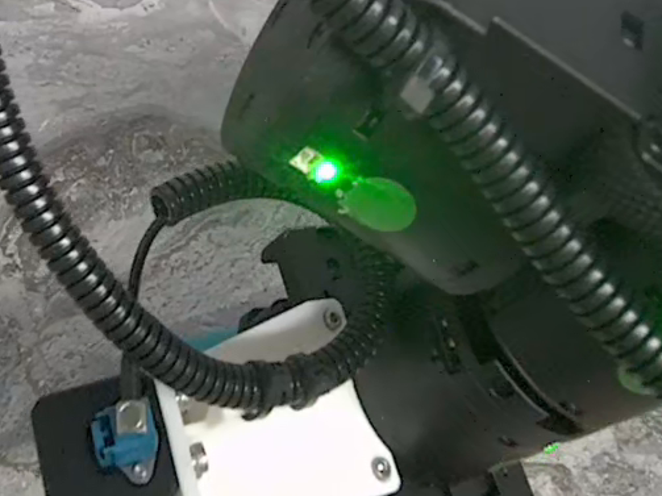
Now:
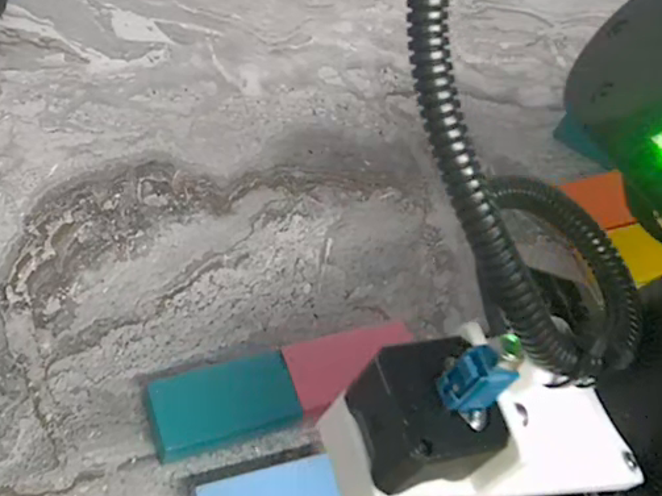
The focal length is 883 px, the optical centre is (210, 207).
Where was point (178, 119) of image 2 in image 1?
[174, 70]
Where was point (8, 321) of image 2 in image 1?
out of view
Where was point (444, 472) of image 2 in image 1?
moved
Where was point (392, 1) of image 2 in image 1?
out of view
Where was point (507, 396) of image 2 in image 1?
moved
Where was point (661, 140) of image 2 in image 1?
moved
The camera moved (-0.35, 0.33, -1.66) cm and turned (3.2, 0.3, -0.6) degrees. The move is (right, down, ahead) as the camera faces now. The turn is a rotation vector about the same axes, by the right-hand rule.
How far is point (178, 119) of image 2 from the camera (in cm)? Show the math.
In image 1: (174, 70)
Lens distortion: small, but non-square pixels can throw off triangulation
Estimated depth: about 45.2 cm
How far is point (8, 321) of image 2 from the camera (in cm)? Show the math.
In image 1: out of view, so can't triangulate
Estimated depth: about 37.8 cm
